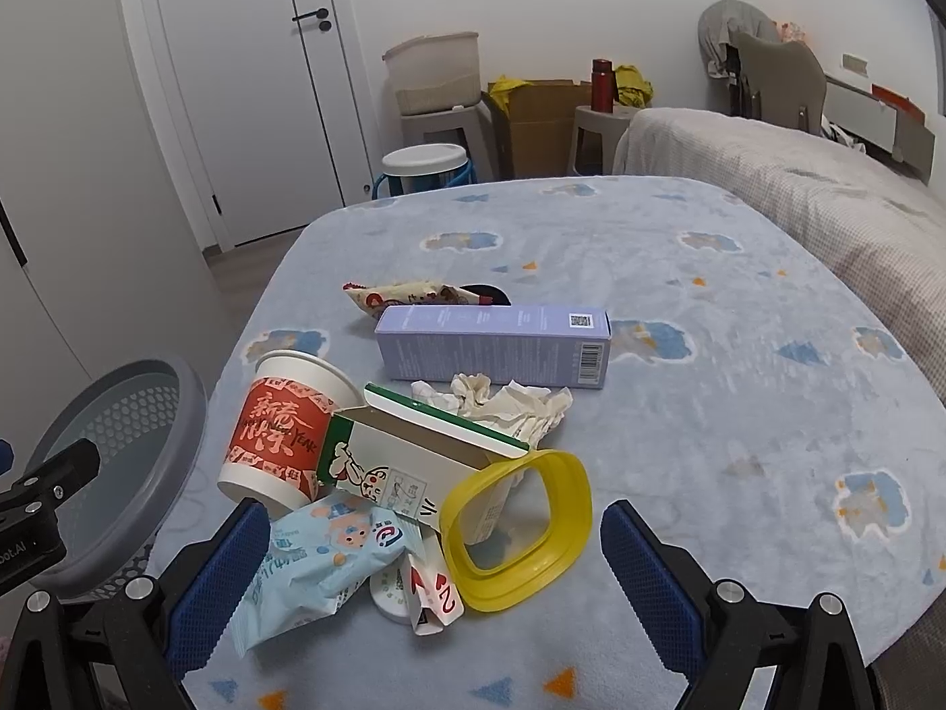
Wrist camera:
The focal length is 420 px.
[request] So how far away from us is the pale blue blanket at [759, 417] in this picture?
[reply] Somewhere near 219 millimetres.
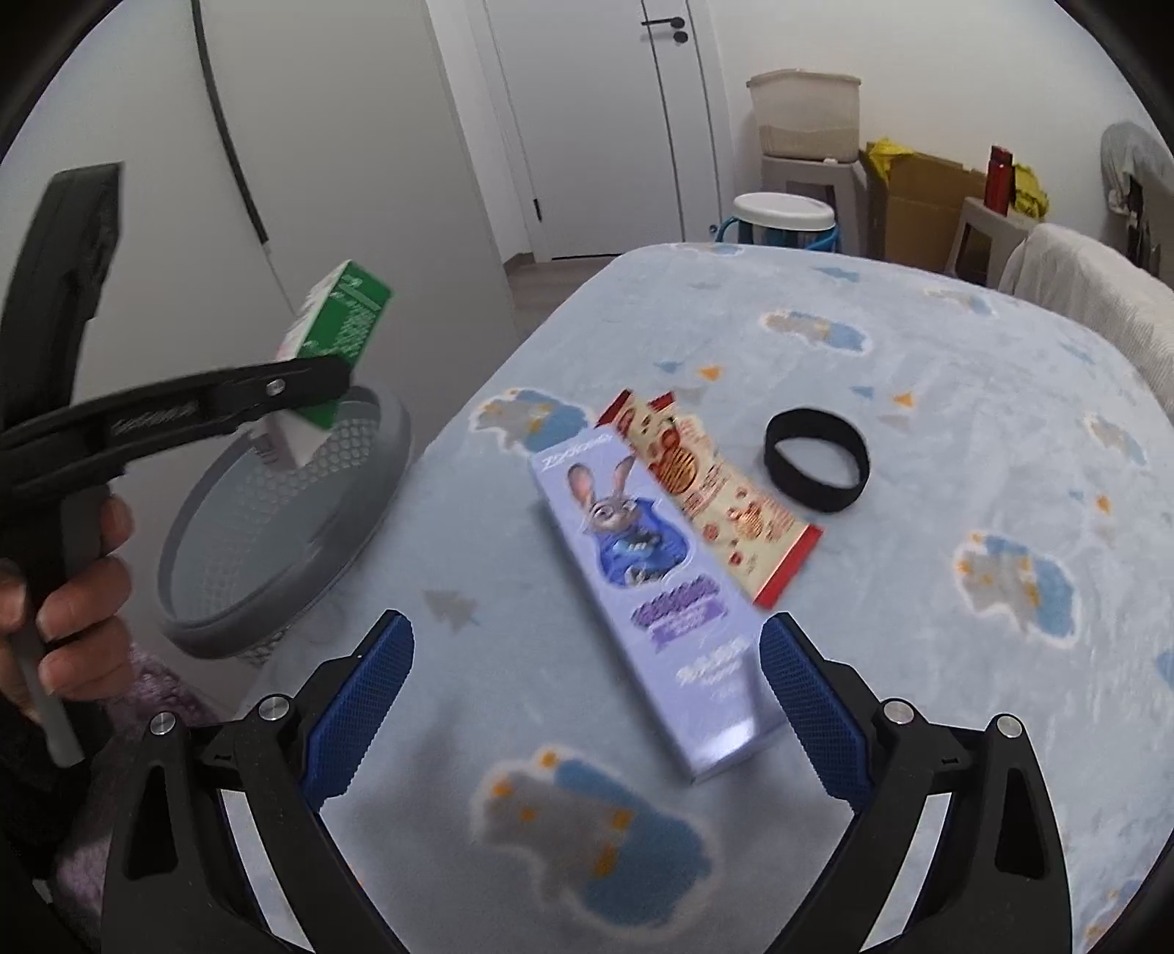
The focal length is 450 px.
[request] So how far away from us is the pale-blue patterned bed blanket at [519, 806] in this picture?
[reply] Somewhere near 131 millimetres.
